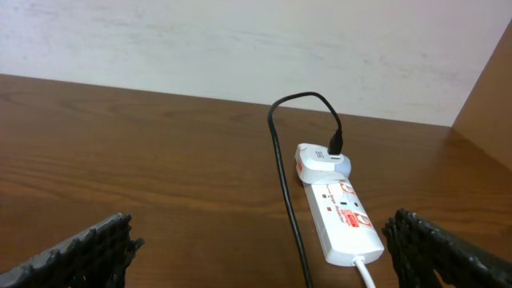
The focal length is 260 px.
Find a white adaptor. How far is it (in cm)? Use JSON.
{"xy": [350, 242], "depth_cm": 27.3}
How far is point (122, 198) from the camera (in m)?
0.315
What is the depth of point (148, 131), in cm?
45.3
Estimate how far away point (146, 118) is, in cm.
49.1
